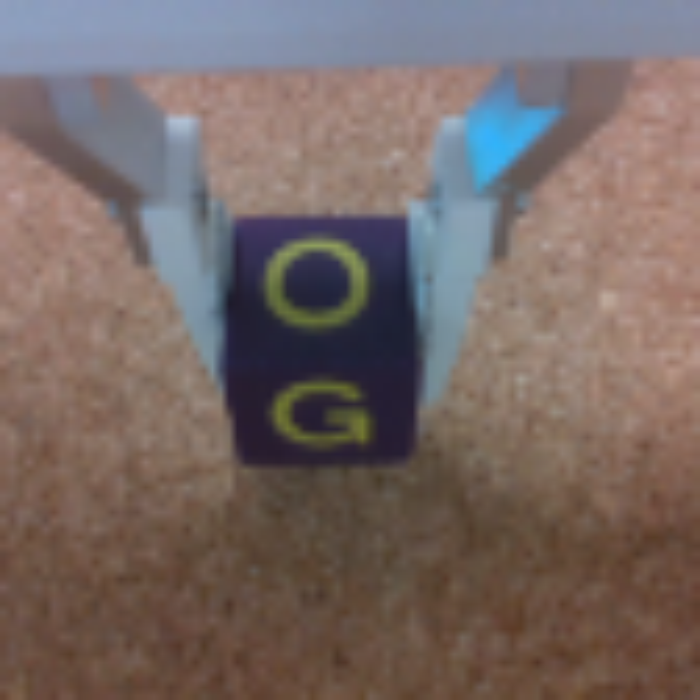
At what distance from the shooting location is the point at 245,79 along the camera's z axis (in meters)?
0.286

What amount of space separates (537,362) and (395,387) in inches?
2.65

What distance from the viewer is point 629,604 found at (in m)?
0.187

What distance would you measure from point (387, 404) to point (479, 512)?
4.6 cm

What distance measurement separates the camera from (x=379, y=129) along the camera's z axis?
27.0cm

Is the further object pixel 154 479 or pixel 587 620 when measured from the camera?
pixel 154 479

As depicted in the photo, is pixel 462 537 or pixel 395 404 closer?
pixel 395 404

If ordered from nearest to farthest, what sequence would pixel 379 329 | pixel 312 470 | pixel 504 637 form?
1. pixel 379 329
2. pixel 504 637
3. pixel 312 470

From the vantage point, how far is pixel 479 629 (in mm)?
187

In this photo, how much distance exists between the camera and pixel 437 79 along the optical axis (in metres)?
0.279

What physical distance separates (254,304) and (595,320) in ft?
0.332

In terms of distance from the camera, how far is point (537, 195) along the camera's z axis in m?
0.250

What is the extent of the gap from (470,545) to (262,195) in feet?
0.399

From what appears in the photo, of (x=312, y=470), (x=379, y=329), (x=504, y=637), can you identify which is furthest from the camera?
(x=312, y=470)

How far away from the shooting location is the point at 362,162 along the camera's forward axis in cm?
26.3

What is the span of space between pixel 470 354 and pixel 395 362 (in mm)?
67

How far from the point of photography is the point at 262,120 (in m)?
0.276

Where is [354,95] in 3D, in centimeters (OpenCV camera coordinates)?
(-0.1, -8.1, 27.9)

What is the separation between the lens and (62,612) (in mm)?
196

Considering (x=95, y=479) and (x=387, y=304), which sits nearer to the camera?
(x=387, y=304)

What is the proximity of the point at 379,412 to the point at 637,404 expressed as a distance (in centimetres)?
7.4

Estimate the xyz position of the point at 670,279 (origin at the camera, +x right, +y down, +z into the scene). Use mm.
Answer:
(82, -19, 231)

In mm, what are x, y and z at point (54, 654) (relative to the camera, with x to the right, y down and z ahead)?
(-66, 66, 191)
